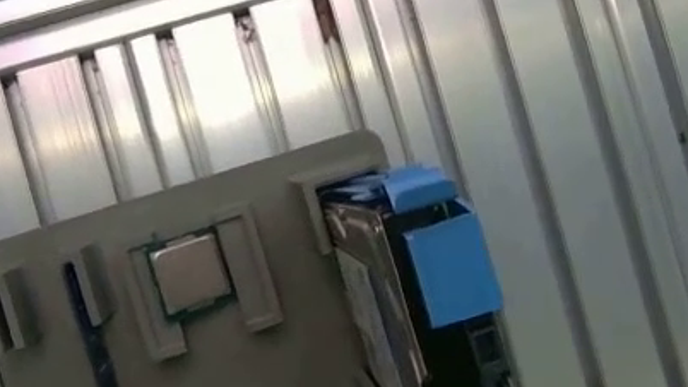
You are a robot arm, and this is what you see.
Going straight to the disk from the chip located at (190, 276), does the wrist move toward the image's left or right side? right
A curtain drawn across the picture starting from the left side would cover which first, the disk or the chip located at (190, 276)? the chip
